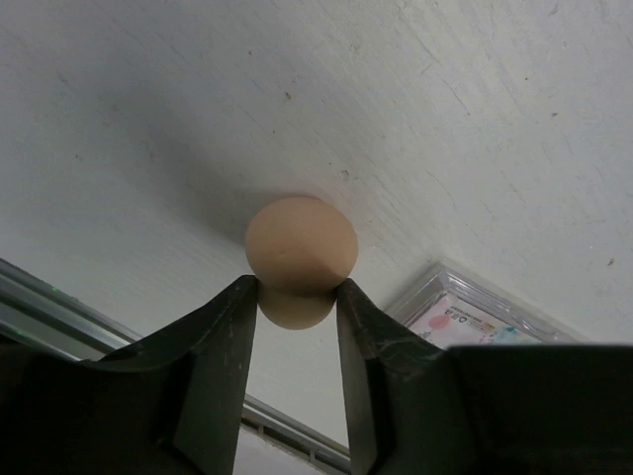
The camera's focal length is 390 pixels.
The spot at pixel (367,215) has a depth from the camera of 153 millimeters.
The tan egg-shaped sponge @ (300,259) appears at a camera distance of 127 millimeters.
The camera depth at the spot at pixel (444,61) is 120 millimeters.
Weighing the spot at pixel (594,313) against the spot at pixel (73,52) for camera distance, the nearer is the spot at pixel (73,52).
